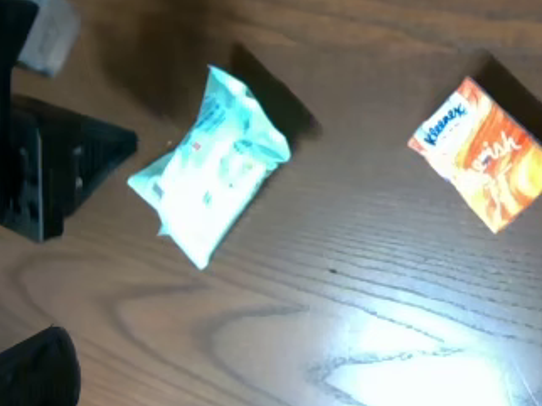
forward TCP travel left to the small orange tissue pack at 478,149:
8.0 inches
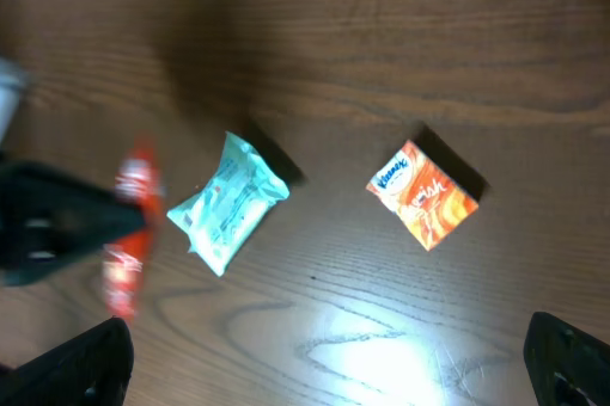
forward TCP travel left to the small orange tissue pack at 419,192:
7.9 inches
